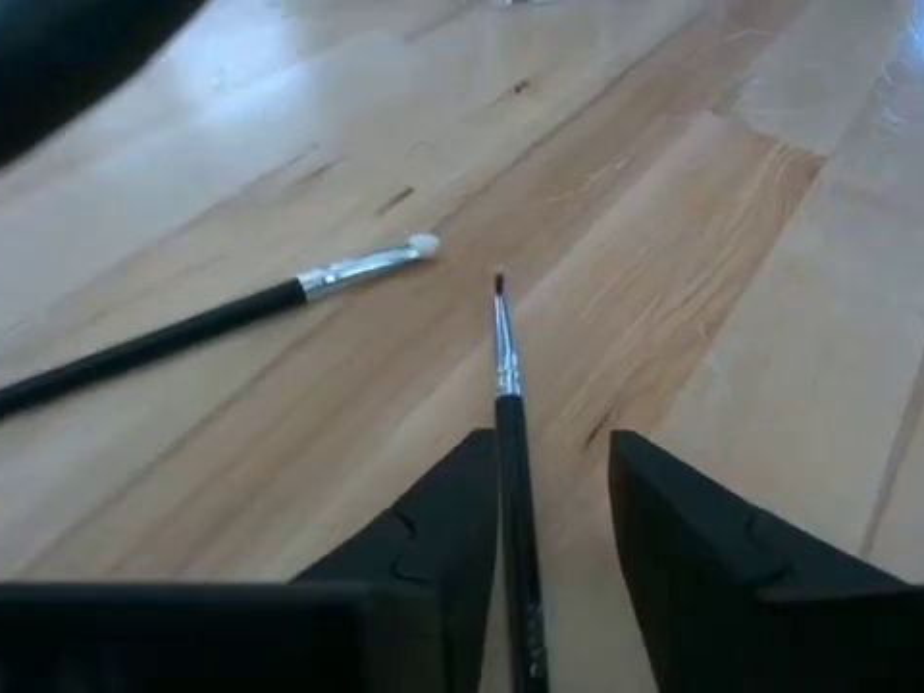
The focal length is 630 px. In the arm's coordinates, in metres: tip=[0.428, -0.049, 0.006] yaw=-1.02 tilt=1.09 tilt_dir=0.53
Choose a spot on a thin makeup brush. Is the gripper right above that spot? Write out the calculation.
Thin makeup brush: pixel (511, 412)
Spot straight below the gripper: (548, 512)
Error right in the image ≈ -0.007 m
Error up in the image ≈ 0.022 m
Image right, in the arm's axes = (cos(yaw), sin(yaw)) = (cos(-1.02), sin(-1.02)) = (0.523, -0.852)
Image up, in the arm's axes = (-sin(yaw), cos(yaw)) = (0.852, 0.523)
Move = error right · image right + error up · image up = -0.007 · (0.523, -0.852) + 0.022 · (0.852, 0.523) = (0.015, 0.017) m
Goal = tip + move = (0.428, -0.049) + (0.015, 0.017) = (0.443, -0.032) m
Length of the move = √(0.015² + 0.017²) = 0.023 m
Lined up (within 0.02 m)? 0.023 ≥ 0.02, so no
